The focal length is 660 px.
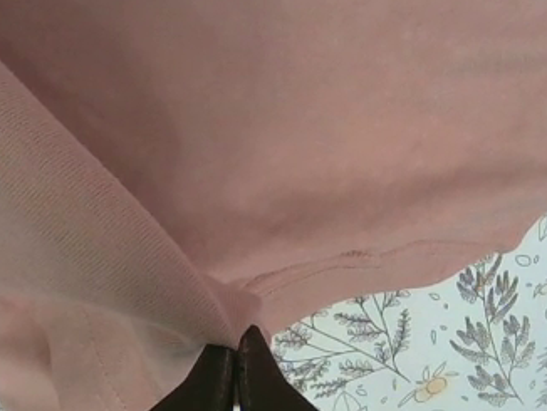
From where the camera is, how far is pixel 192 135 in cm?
21.7

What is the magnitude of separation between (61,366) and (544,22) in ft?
0.664

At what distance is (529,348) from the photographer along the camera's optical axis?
31.4 cm

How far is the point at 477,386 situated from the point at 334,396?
2.89 inches

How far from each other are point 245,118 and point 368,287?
93 millimetres

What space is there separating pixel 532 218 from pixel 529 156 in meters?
0.030

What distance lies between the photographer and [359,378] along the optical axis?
0.299m

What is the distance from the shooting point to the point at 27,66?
0.634 ft

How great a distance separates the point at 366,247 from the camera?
256 millimetres

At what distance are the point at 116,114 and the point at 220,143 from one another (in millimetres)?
35

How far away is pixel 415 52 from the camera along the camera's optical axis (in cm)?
22.1

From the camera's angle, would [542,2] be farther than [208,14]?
Yes

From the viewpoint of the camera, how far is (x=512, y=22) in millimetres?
222

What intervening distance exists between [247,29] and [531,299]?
0.594 ft

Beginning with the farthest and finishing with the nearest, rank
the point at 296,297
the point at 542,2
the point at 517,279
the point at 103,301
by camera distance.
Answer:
1. the point at 517,279
2. the point at 296,297
3. the point at 542,2
4. the point at 103,301

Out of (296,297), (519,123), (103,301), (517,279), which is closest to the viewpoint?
(103,301)

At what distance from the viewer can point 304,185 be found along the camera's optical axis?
9.33 inches

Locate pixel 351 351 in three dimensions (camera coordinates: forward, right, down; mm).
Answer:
(288, 34, 64)

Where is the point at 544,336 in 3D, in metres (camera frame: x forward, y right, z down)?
(0.312, 0.127, 0.062)

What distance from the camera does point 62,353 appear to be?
22.7 centimetres

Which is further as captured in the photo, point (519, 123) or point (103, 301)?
point (519, 123)

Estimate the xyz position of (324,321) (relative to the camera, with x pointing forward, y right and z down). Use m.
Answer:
(0.275, 0.021, 0.049)

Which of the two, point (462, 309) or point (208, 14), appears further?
point (462, 309)
